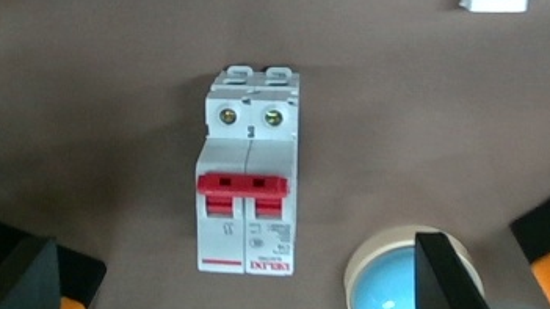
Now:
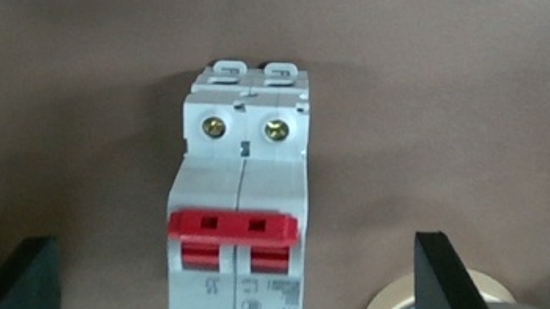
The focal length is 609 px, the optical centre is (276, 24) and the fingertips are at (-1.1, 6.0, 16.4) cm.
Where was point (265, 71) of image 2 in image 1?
[266, 73]
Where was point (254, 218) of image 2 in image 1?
[256, 178]
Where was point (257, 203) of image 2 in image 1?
[259, 168]
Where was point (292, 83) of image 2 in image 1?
[286, 83]
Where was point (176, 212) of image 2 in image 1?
[201, 175]
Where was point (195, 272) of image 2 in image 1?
[215, 218]
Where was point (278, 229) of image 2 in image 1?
[273, 186]
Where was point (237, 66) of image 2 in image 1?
[245, 70]
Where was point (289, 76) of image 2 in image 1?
[284, 77]
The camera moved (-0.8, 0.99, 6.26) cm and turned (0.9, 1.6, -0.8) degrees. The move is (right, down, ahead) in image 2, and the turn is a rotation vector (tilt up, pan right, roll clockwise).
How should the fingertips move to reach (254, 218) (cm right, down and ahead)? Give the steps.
Same point in image 1: (256, 178)
Lens distortion: small
Without the rotation = (256, 178) rotated by (-0.9, -1.6, 0.8) degrees = (237, 188)
Shift in y = 188 - 218 = -30 px
Pixels from centre = 188 - 24 = 164 px
Depth = (focal length * move down - pixels from centre * move ahead) / shift = (609 * 0.99 - 164 * 6.26) / (-30) = (602.91 - 1026.64) / (-30) = -423.73 / (-30) = 14.1 cm
Right of the camera = (x - centre x) * depth / focal length = (254 - 276) * 14.1 / 609 = -0.5 cm
Down from the camera = (y - centre y) * depth / focal length = (218 - 24) * 14.1 / 609 = 4.5 cm
From the fingertips = (right, down, depth) - fingertips = (-0.5, 4.5, 14.1) - (-1.1, 6.0, 16.4) = (0.6, -1.5, -2.3) cm
Between the fingers? maybe
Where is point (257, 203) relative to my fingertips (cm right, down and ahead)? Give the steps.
Same point in image 1: (259, 168)
Lens distortion: small
Without the rotation = (259, 168) rotated by (-0.9, -1.6, 0.8) degrees = (240, 178)
Shift in y = 178 - 203 = -25 px
Pixels from centre = 178 - 24 = 154 px
Depth = (focal length * move down - pixels from centre * move ahead) / shift = (609 * 0.99 - 154 * 6.26) / (-25) = (602.91 - 964.04) / (-25) = -361.13 / (-25) = 14.4 cm
Right of the camera = (x - centre x) * depth / focal length = (257 - 276) * 14.4 / 609 = -0.4 cm
Down from the camera = (y - centre y) * depth / focal length = (203 - 24) * 14.4 / 609 = 4.2 cm
From the fingertips = (right, down, depth) - fingertips = (-0.4, 4.2, 14.4) - (-1.1, 6.0, 16.4) = (0.7, -1.8, -2.0) cm
Between the fingers? no
